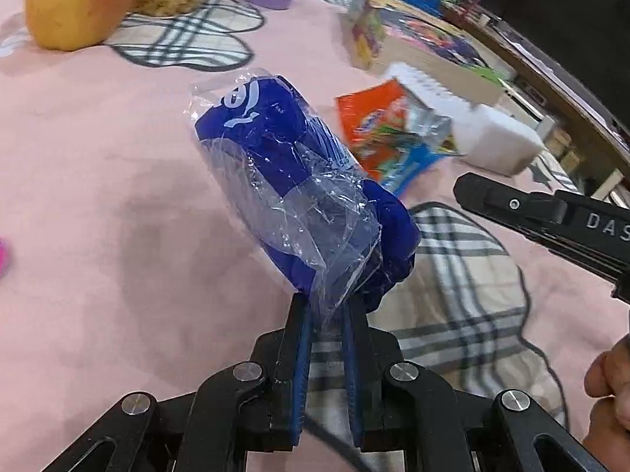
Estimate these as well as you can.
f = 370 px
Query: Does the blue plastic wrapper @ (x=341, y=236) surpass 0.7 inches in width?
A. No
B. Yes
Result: B. Yes
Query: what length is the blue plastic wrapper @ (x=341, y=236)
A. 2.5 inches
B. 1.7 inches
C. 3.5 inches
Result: C. 3.5 inches
